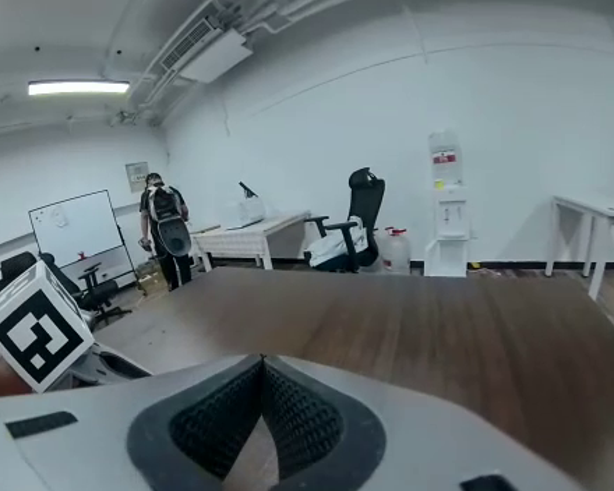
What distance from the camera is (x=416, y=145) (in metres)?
1.886

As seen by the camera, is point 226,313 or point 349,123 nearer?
point 226,313

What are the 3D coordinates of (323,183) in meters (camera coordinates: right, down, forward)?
(0.193, -0.710, 2.410)

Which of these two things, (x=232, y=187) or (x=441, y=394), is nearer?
(x=441, y=394)

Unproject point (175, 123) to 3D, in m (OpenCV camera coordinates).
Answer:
(-2.363, -2.349, 3.170)

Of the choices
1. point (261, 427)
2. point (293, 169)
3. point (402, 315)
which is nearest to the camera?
point (261, 427)

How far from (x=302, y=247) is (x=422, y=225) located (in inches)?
55.53

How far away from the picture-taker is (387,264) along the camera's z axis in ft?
6.515

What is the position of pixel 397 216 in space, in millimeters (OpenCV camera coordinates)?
(934, -296, 2168)

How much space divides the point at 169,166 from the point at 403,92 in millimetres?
4082

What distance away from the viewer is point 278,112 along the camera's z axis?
2367 mm

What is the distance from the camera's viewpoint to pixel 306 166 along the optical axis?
243.4cm

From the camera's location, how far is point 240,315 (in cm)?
48.5

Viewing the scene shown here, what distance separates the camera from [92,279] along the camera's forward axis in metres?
1.677

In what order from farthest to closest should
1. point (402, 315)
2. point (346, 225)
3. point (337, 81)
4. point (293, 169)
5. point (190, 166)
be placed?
point (190, 166) > point (293, 169) > point (337, 81) > point (346, 225) > point (402, 315)

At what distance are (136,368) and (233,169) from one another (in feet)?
10.289

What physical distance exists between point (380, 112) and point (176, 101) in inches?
130.90

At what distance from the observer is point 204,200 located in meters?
3.360

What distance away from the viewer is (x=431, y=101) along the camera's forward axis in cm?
169.2

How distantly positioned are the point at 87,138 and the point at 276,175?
3.297m

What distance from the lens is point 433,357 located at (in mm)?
287

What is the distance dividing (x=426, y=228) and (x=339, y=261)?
110.0cm

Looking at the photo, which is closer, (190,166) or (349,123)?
(349,123)
